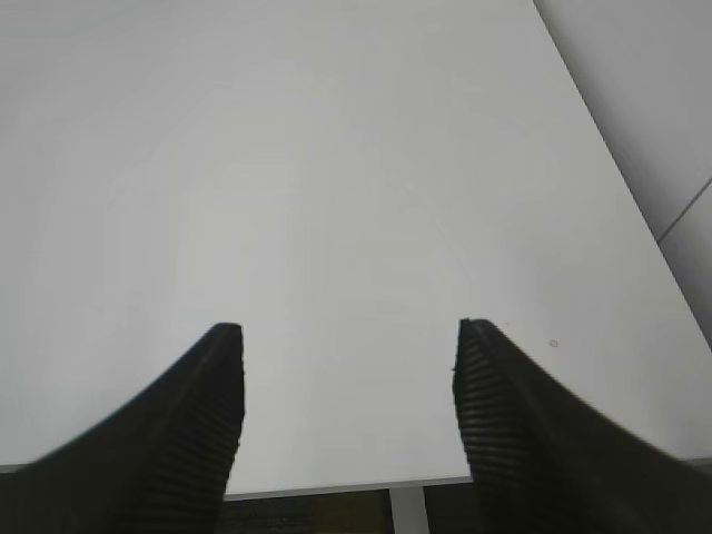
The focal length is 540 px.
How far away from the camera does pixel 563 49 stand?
0.66 m

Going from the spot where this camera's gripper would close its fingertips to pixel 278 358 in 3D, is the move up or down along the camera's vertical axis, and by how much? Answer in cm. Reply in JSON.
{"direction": "down", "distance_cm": 4.9}

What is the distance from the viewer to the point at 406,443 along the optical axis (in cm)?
35.1

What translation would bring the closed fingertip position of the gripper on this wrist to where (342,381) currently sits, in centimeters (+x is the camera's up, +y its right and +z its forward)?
(-6.4, -1.0, 24.4)

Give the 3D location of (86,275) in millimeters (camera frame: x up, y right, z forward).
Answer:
(-19, -185, 374)

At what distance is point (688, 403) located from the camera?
15.70 inches

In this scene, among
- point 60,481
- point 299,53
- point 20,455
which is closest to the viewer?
point 60,481

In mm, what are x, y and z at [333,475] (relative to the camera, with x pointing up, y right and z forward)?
(-139, -15, 333)

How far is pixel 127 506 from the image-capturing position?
61mm

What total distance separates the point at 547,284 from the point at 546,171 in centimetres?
12.4

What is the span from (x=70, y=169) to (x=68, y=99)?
80mm

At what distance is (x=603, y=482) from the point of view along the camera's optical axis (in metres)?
0.06

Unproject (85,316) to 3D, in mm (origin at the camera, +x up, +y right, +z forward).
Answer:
(-45, -178, 359)

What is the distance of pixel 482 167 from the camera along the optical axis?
496 mm

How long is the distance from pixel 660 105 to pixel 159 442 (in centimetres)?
55.9

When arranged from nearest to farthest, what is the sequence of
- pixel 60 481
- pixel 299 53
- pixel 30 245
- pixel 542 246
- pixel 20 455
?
1. pixel 60 481
2. pixel 20 455
3. pixel 30 245
4. pixel 542 246
5. pixel 299 53

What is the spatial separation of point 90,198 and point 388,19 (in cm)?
36.8

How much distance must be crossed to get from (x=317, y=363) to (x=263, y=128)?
22.0 cm

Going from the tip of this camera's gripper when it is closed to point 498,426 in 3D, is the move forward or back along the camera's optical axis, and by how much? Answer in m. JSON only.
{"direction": "back", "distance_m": 0.028}

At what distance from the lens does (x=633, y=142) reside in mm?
551

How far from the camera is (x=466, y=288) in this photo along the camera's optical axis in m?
0.42

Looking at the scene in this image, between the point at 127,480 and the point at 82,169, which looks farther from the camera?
the point at 82,169

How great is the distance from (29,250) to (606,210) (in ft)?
1.52

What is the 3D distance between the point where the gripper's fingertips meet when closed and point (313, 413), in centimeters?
24.4

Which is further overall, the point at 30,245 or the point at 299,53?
the point at 299,53

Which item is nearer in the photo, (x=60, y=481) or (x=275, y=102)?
(x=60, y=481)

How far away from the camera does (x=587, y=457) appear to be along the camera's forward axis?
0.07 meters
